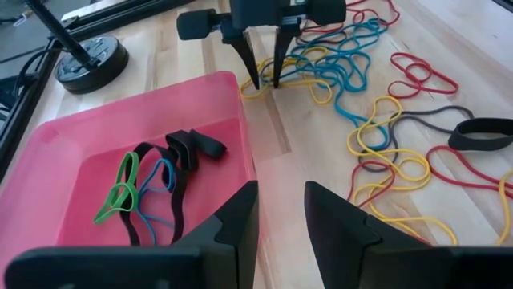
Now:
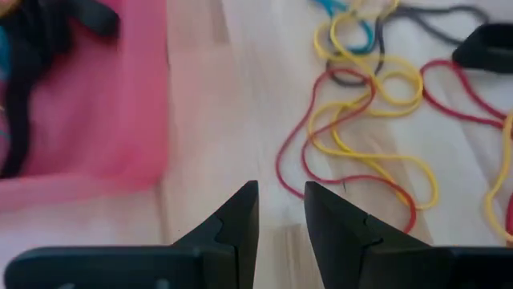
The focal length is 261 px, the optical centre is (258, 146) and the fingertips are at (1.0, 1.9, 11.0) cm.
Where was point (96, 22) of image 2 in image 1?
[212, 150]
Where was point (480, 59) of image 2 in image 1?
[469, 143]
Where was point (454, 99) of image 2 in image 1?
[457, 172]
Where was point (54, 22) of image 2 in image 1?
[192, 156]
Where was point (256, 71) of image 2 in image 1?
[312, 169]
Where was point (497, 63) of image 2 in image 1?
[482, 145]
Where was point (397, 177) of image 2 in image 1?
[423, 233]
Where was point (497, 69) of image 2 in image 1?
[484, 149]
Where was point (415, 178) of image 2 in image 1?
[437, 233]
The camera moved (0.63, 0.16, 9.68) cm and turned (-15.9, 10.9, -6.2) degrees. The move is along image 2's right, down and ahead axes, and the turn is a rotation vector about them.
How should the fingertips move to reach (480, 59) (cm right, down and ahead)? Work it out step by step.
Same point in image 1: (469, 143)
Lens distortion: small
Without the rotation = (469, 143) rotated by (15.9, -10.9, 6.2) degrees = (404, 92)
Parallax in x = 404 - 480 = -76 px
Pixels from centre = 404 - 258 = 146 px
Depth = (focal length · move right - pixels from centre · move ahead) / parallax = (261 · 0.63 - 146 · 9.68) / (-76) = (164.43 - 1413.28) / (-76) = -1248.85 / (-76) = 16.4 cm
Right of the camera ≈ 14.2 cm
Down from the camera ≈ -5.6 cm
From the fingertips = (right, down, depth) - fingertips = (14.2, -5.6, 16.4) - (1.0, 1.9, 11.0) = (13.2, -7.5, 5.4) cm
Between the fingers? no
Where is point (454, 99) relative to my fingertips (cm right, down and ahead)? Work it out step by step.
Same point in image 1: (457, 172)
Lens distortion: small
Without the rotation = (457, 172) rotated by (15.9, -10.9, 6.2) degrees = (388, 117)
Parallax in x = 388 - 454 = -66 px
Pixels from centre = 388 - 258 = 130 px
Depth = (focal length · move right - pixels from centre · move ahead) / parallax = (261 · 0.63 - 130 · 9.68) / (-66) = (164.43 - 1258.4) / (-66) = -1093.97 / (-66) = 16.6 cm
Right of the camera ≈ 12.6 cm
Down from the camera ≈ -3.1 cm
From the fingertips = (right, down, depth) - fingertips = (12.6, -3.1, 16.6) - (1.0, 1.9, 11.0) = (11.6, -5.0, 5.6) cm
Between the fingers? no
